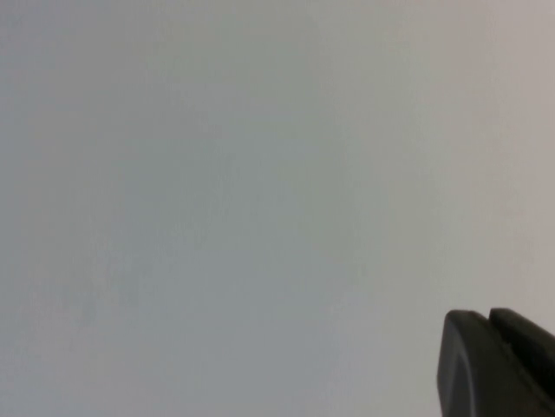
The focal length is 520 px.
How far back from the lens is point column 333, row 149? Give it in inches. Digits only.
15.2
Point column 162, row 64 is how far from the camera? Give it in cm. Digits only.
37.5
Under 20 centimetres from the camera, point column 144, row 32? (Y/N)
N
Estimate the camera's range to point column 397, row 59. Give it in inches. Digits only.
15.3
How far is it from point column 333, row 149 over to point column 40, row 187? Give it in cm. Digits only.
21.1
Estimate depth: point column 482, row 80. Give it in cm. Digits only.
39.4
